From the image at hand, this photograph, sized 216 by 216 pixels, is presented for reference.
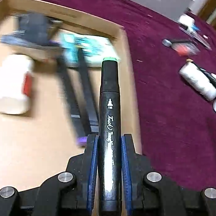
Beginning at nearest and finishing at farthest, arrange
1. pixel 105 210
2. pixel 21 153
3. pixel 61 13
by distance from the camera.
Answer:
pixel 105 210, pixel 21 153, pixel 61 13

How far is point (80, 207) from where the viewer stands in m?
0.07

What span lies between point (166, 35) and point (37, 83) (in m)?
0.36

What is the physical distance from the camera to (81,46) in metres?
0.24

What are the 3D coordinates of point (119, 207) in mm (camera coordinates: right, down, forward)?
(6, 55, 95)

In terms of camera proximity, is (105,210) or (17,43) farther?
(17,43)

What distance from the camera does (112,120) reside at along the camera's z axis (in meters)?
0.12

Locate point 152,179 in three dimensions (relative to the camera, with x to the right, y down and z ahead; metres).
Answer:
(0.019, 0.031, 0.077)

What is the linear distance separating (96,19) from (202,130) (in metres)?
0.25

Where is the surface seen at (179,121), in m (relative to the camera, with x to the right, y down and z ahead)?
(0.108, 0.021, 0.275)

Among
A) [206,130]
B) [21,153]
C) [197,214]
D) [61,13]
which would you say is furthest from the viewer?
[206,130]

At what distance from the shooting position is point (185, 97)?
12.44 inches

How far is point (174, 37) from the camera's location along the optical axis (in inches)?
17.75

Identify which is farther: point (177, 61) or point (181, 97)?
point (177, 61)

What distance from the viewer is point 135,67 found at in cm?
30.4

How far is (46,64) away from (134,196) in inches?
7.75

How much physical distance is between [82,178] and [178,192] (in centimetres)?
4.2

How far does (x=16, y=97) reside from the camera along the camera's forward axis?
15.0 cm

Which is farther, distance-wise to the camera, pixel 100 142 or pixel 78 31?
pixel 78 31

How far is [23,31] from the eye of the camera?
0.579ft

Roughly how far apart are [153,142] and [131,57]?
0.16 metres

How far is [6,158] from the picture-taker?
14.7cm

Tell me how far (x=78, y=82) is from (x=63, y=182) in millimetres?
166
